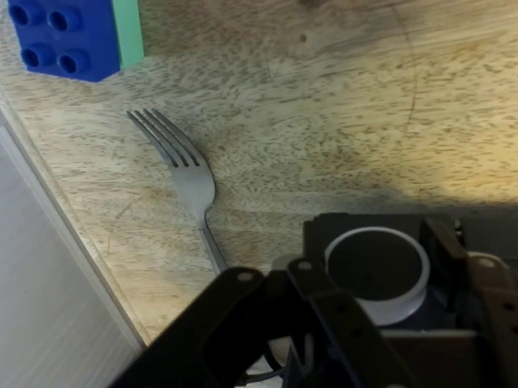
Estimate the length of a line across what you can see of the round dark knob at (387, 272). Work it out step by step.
Actual span ≈ 4.4 cm
Endpoints: (347, 231), (420, 307)
Apparent span = √((420 - 347)² + (307 - 231)²) = 105 px
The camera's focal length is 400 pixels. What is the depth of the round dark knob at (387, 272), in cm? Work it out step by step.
Distance = focal length · actual span / apparent span = 400 · 4.4 / 105 = 16.8 cm
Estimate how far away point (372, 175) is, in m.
0.219
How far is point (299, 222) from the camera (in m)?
0.249
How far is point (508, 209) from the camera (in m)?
0.214
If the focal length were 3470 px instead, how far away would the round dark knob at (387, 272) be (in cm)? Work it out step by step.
Distance = focal length · actual span / apparent span = 3470 · 4.4 / 105 = 145.4 cm
